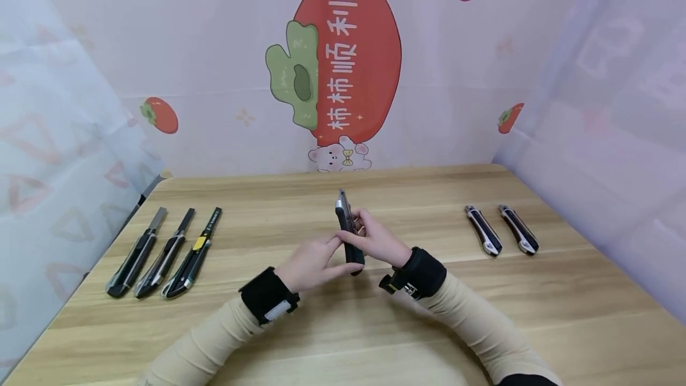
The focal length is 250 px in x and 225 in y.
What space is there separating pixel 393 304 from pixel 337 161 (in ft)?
1.441

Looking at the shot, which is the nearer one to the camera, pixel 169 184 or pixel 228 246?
pixel 228 246

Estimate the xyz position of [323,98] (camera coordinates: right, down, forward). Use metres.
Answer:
(-0.062, -0.250, 0.600)

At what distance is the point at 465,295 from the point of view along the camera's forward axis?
13.12 inches

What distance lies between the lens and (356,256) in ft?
1.306

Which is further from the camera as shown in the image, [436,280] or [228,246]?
[228,246]

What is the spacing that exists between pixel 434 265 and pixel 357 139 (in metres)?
0.441

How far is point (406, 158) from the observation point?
726 mm

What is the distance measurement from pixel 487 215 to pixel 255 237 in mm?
535

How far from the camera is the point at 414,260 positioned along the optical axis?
33.6 centimetres

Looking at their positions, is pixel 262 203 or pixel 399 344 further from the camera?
pixel 262 203

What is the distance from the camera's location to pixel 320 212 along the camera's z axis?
626 mm

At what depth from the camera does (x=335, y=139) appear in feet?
2.200

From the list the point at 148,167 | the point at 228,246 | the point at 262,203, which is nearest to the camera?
the point at 228,246

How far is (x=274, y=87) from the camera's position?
55.7 cm

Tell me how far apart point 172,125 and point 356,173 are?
1.518ft

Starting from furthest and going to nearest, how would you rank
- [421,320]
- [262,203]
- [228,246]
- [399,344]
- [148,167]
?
[148,167]
[262,203]
[228,246]
[421,320]
[399,344]

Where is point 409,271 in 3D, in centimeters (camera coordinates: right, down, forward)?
(7.9, 11.5, 33.1)

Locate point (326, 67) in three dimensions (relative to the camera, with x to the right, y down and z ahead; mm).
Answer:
(-50, -307, 554)

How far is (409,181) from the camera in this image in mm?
729

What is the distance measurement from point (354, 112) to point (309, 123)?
0.378ft

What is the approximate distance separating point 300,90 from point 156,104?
310mm

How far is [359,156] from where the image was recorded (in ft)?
2.342
